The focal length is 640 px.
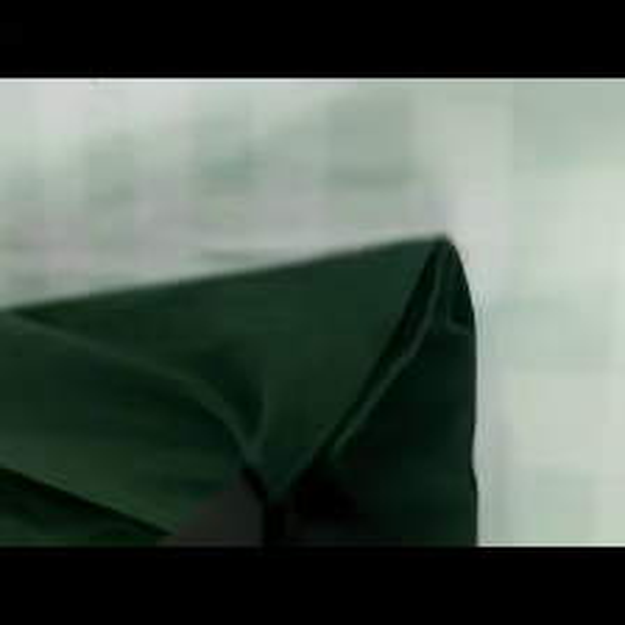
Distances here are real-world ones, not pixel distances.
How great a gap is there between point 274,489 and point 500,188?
0.519 feet

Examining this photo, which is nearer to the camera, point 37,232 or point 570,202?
point 570,202

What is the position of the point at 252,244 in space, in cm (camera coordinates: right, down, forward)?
(-1.0, -5.2, 32.3)

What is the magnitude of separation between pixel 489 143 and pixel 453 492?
148 mm

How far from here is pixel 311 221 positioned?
0.30 metres

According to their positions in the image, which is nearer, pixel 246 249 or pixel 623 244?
pixel 623 244

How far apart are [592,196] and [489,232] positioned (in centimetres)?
3.9

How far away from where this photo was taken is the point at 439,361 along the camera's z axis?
10.92 inches

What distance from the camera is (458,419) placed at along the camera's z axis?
28.0cm

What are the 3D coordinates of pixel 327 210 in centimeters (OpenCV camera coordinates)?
(2.6, -6.4, 29.7)

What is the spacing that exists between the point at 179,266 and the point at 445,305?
14.8 cm

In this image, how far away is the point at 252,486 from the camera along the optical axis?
0.540 ft

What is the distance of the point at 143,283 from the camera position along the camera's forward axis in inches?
14.35

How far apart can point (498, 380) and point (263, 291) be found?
11.7 cm

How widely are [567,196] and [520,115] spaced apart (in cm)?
3.6

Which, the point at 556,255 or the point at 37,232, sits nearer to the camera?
the point at 556,255

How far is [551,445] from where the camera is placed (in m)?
0.26

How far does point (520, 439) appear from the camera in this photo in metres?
0.27

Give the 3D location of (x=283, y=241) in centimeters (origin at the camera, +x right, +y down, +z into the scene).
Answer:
(0.6, -5.2, 31.3)

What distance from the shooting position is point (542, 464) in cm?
26.6

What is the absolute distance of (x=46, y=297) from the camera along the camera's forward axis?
418 millimetres
